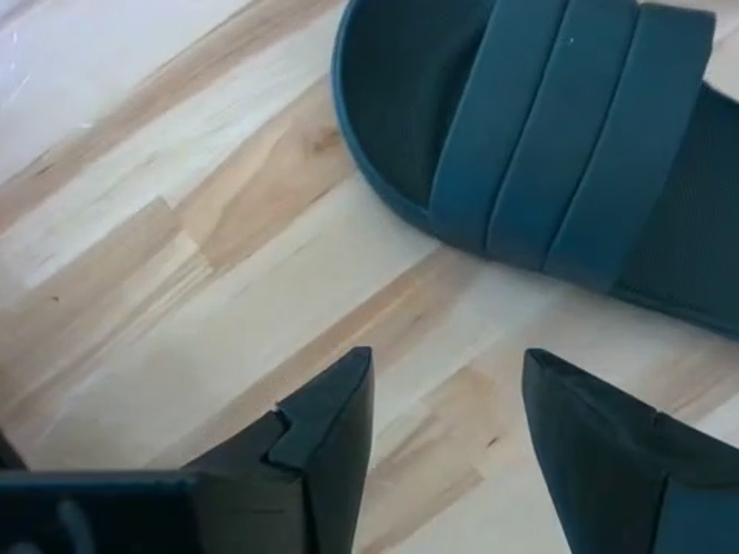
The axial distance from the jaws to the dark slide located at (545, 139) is 6.2 cm.
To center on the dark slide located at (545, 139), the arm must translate right.
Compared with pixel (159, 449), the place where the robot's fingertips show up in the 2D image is higher.
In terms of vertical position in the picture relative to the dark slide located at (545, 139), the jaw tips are further down.
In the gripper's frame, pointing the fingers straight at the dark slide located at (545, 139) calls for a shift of 3.3 cm right and 4.4 cm up.
